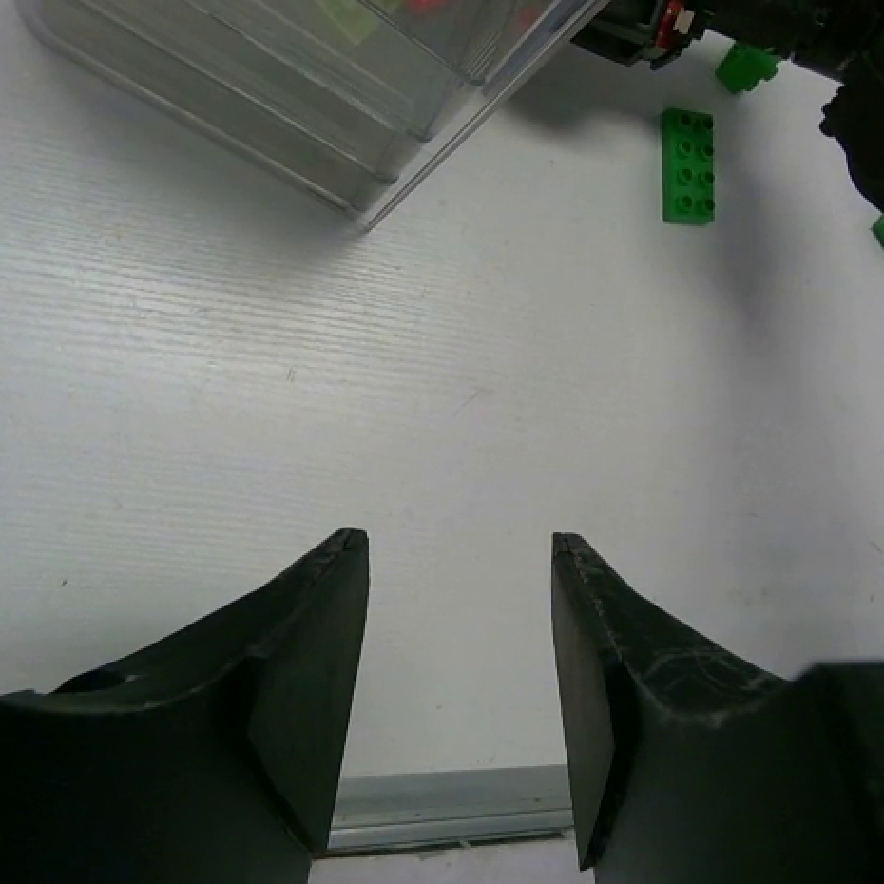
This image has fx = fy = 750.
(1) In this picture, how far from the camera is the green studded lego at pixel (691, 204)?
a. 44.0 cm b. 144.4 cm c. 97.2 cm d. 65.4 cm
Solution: a
